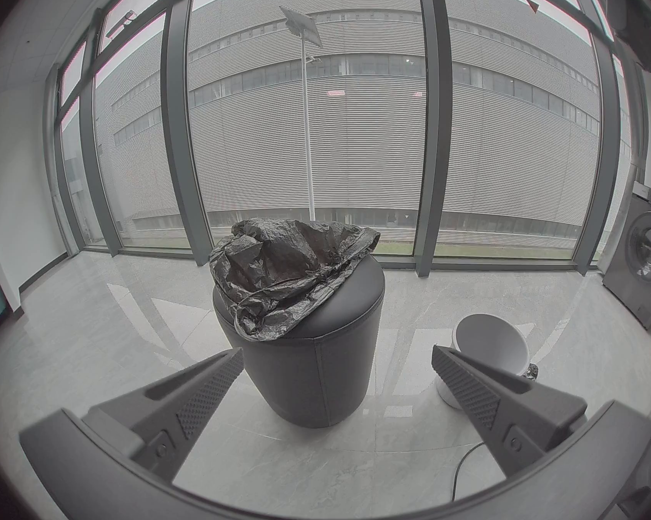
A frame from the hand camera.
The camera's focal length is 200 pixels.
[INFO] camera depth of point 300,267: 20.5 centimeters
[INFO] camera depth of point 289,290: 17.5 centimeters
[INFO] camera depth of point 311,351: 17.2 centimeters
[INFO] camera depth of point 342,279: 20.5 centimeters
